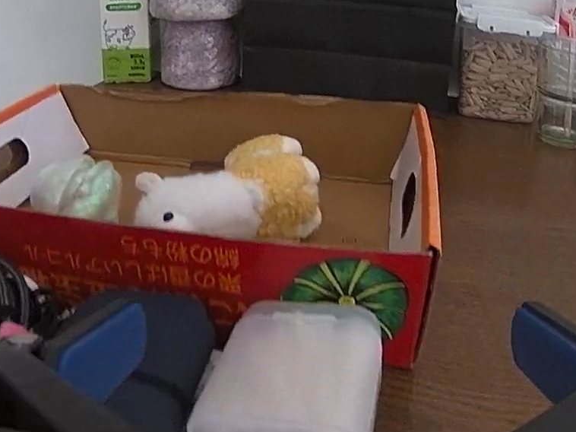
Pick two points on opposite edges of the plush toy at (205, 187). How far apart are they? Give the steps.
Real size ≈ 11.6 cm
Edges: (137, 187), (317, 187)
Size in pixels = 317 − 137 = 180 px
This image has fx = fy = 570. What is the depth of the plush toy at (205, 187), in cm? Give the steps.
Depth = focal length × real size / size in pixels = 570 × 11.6 / 180 = 36.7 cm
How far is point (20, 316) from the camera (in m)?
0.243
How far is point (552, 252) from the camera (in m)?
0.383
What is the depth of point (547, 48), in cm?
57.7
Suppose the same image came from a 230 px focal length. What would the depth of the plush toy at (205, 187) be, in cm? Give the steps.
Depth = focal length × real size / size in pixels = 230 × 11.6 / 180 = 14.8 cm
